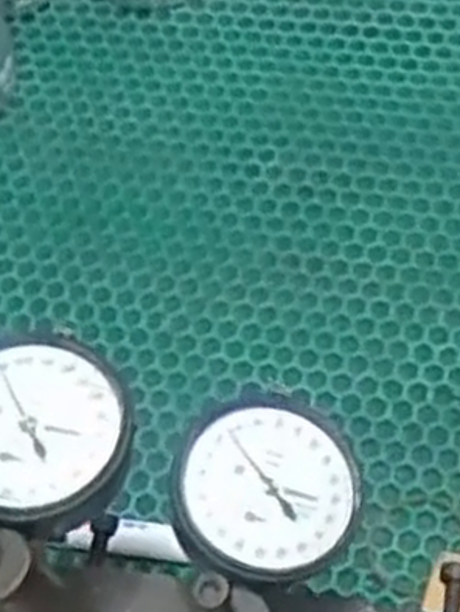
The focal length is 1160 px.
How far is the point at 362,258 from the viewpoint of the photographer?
59.4 centimetres

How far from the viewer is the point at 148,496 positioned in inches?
20.86

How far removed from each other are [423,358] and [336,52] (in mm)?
217

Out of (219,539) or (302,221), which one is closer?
(219,539)

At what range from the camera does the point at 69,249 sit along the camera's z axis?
2.036 feet

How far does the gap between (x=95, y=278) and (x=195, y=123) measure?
0.373 ft

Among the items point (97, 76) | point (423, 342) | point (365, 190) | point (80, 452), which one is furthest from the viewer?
point (97, 76)

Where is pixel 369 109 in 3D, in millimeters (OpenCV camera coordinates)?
(77, -108, 653)

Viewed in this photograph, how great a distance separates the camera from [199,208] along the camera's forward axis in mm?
625

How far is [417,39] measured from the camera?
2.262 ft

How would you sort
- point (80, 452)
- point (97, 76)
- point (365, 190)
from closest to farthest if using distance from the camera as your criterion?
point (80, 452) < point (365, 190) < point (97, 76)

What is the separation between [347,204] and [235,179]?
0.062 m

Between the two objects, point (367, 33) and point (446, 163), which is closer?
point (446, 163)

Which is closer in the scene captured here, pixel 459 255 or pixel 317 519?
pixel 317 519

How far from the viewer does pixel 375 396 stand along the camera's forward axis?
0.547m

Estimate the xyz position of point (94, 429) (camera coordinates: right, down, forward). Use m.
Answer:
(-0.037, 0.034, 0.318)

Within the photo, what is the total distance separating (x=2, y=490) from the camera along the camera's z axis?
31.1 centimetres

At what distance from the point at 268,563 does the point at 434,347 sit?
26.0cm

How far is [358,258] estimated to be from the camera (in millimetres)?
594

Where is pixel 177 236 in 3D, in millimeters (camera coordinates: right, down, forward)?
(-27, -35, 616)

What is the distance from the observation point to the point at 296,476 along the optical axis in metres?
0.334

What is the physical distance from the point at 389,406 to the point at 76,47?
0.303 meters

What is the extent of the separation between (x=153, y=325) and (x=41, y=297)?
0.205 ft
